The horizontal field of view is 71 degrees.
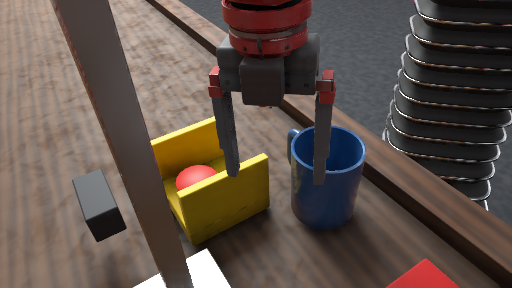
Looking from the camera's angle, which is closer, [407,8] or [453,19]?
[453,19]

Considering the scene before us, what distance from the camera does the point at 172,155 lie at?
1.668 ft

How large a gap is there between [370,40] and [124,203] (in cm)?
279.5

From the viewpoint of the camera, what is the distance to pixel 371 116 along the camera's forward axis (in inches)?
84.17

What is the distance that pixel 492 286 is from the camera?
41.1 centimetres

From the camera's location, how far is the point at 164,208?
0.27 meters

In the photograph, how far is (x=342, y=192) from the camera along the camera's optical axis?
0.43 m

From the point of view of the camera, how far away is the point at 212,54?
0.89 meters

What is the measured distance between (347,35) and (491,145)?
2.11 m

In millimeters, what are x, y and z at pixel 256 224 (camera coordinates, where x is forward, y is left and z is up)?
(491, -1, -109)

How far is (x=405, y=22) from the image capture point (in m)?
3.17

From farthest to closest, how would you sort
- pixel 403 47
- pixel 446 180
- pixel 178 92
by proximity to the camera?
pixel 403 47 → pixel 446 180 → pixel 178 92

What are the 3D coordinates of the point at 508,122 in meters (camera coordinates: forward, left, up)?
(1.046, -0.729, 0.062)

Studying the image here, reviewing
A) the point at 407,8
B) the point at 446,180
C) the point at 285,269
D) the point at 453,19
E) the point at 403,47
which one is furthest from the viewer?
the point at 407,8

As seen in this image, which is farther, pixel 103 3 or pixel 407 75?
pixel 407 75

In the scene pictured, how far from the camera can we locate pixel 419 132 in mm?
1111

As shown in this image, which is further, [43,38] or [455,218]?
[43,38]

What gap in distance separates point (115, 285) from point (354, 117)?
189.1 cm

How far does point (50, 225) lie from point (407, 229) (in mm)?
486

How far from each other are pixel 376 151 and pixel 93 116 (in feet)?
1.73

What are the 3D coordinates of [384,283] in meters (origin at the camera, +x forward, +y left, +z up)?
(0.419, -0.149, -0.161)

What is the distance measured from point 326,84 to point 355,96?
6.910ft

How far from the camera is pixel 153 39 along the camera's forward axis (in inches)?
38.41
